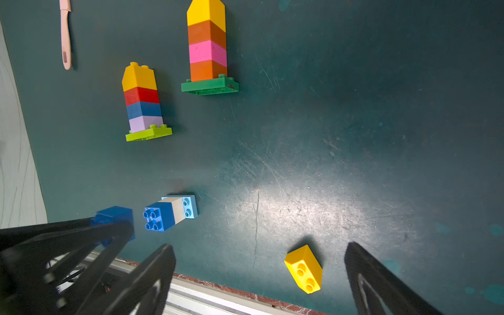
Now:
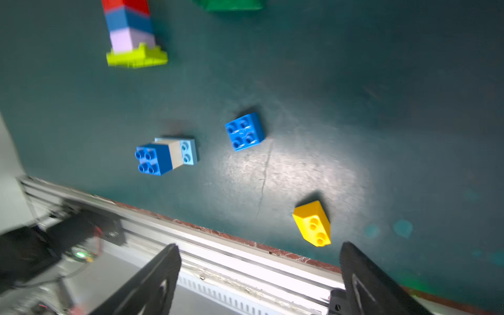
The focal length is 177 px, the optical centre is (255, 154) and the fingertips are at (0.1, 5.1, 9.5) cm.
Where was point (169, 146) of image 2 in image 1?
[172, 203]
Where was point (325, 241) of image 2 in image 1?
[315, 288]
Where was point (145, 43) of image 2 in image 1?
[154, 125]
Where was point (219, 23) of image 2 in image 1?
[210, 103]
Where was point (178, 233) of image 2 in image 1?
[183, 289]
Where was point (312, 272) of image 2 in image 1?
out of view
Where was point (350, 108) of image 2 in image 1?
[316, 158]
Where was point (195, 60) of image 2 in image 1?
[194, 131]
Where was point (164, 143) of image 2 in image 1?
[168, 201]
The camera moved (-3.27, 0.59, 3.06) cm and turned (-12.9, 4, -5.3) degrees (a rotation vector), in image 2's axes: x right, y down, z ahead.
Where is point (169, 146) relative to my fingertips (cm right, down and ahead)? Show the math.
Same point in image 1: (172, 203)
Lens distortion: small
Without the rotation = (172, 203) rotated by (12.9, -4, 5.3) degrees = (157, 155)
Disparity in x = 157 − 169 = -12 px
Pixels from centre = 157 − 255 = -98 px
Depth = (focal length × move right − pixels from centre × move ahead) / disparity = (177 × (-3.27) − (-98) × 3.06) / (-12) = (-578.79 − (-299.88)) / (-12) = -278.91 / (-12) = 23.2 cm
Right of the camera = (x − centre x) × depth / focal length = (169 − 255) × 23.2 / 177 = -11.3 cm
Down from the camera = (y − centre y) × depth / focal length = (146 − 154) × 23.2 / 177 = -1.0 cm
From the fingertips = (right, down, depth) − fingertips = (-11.3, -1.0, 23.2) − (0.1, 5.1, 9.5) = (-11.4, -6.1, 13.7) cm
Would the fingertips close on that exact spot? no
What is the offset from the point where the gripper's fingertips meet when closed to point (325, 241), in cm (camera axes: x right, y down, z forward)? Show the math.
Same point in image 1: (315, 288)
Lens distortion: small
Without the rotation = (315, 288) rotated by (12.9, -4, 5.3) degrees = (286, 236)
Disparity in x = 286 − 325 = -39 px
Pixels from centre = 286 − 255 = 31 px
Depth = (focal length × move right − pixels from centre × move ahead) / disparity = (177 × (-3.27) − 31 × 3.06) / (-39) = (-578.79 − 94.86) / (-39) = -673.65 / (-39) = 17.3 cm
Right of the camera ≈ 6.8 cm
Down from the camera ≈ 7.9 cm
From the fingertips = (right, down, depth) − fingertips = (6.8, 7.9, 17.3) − (0.1, 5.1, 9.5) = (6.7, 2.8, 7.8) cm
Would the fingertips close on that exact spot? no
